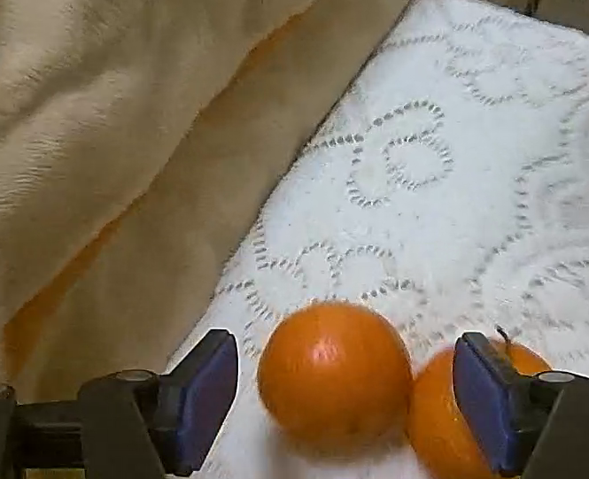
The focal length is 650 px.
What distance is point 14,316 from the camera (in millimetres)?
168

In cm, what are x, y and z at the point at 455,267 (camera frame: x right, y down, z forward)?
(5.4, 1.0, 22.0)

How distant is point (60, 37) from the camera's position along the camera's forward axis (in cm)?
15.7

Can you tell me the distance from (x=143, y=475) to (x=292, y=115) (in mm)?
190

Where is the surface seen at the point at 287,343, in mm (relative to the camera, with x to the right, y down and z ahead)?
(-2, 28, 175)

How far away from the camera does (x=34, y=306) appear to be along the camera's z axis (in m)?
0.18

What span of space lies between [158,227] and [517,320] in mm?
120

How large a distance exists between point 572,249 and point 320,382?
108mm

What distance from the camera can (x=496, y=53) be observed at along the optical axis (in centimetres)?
26.9

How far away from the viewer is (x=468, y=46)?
273 mm

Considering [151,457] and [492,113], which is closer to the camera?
[151,457]

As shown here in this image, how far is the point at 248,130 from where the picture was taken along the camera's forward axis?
23.3cm

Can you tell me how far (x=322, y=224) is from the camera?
0.772 feet

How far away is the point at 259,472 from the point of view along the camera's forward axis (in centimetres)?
19.3

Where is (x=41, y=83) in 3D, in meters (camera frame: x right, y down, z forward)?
(-0.065, -0.038, 0.157)

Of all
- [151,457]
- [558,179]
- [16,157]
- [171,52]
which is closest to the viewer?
[151,457]

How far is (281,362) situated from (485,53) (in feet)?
0.56

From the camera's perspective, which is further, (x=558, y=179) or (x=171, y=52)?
(x=558, y=179)

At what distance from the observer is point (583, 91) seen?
252mm

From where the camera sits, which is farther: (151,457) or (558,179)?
(558,179)

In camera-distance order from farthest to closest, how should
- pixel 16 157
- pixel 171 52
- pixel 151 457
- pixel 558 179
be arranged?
pixel 558 179, pixel 171 52, pixel 16 157, pixel 151 457

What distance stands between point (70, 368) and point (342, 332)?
84mm

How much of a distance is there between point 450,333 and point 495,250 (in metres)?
0.04
